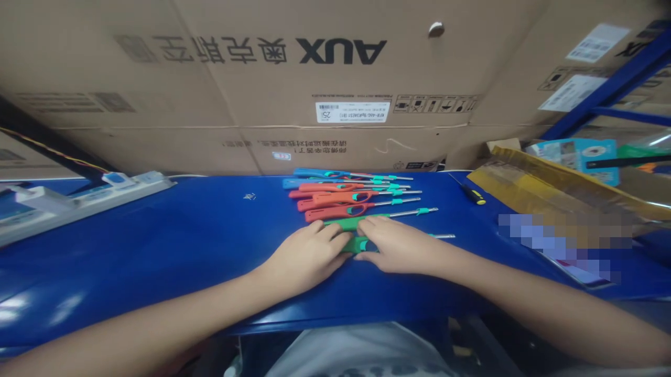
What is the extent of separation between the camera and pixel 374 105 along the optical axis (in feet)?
1.08

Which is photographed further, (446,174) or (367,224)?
(446,174)

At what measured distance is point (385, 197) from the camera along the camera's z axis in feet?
1.27

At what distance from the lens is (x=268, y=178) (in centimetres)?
45.3

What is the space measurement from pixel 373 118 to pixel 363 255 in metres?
0.34

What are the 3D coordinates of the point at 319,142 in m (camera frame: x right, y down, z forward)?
(-0.051, -0.143, 0.398)

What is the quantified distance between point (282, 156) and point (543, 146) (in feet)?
2.04

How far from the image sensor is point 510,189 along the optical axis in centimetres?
38.2

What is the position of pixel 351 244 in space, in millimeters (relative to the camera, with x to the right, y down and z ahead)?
(17, 123, 281)

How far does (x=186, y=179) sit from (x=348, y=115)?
479mm

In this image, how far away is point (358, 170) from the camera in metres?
0.48

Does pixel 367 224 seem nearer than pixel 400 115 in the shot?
Yes

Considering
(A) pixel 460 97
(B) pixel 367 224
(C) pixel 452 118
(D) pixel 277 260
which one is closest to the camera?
(D) pixel 277 260

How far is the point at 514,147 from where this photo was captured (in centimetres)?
43.3

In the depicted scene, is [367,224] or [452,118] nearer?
[367,224]

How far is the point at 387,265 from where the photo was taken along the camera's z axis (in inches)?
8.73

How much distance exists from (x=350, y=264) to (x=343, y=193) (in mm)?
180

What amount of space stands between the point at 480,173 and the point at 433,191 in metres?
0.16

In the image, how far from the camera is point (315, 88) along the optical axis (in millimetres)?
293

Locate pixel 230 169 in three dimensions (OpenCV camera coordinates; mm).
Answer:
(-298, -69, 451)

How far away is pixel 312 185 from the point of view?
1.264 ft

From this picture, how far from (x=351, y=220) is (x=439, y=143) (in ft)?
1.10

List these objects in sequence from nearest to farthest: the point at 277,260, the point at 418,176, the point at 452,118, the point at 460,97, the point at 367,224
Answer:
the point at 277,260
the point at 367,224
the point at 460,97
the point at 452,118
the point at 418,176
